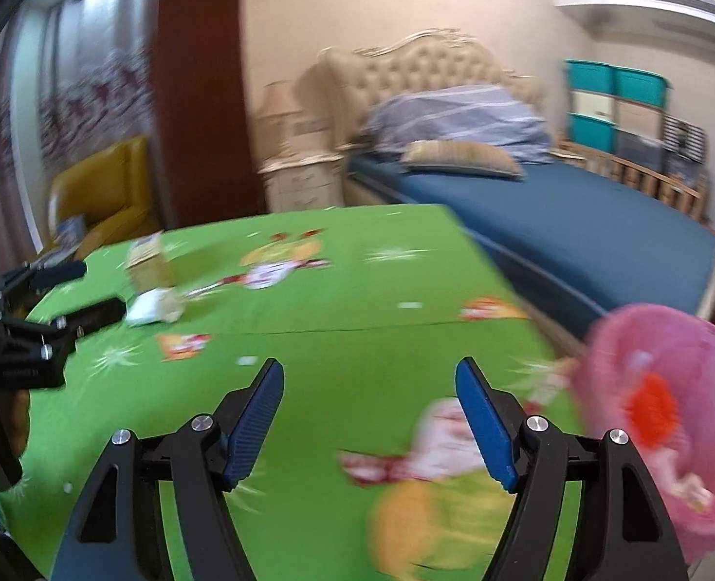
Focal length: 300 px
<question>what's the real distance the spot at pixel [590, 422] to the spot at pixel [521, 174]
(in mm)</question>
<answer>1259 millimeters.</answer>
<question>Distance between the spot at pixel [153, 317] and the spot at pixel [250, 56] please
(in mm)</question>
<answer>1969 millimeters.</answer>
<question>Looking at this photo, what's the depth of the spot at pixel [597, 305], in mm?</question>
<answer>482 millimeters.</answer>
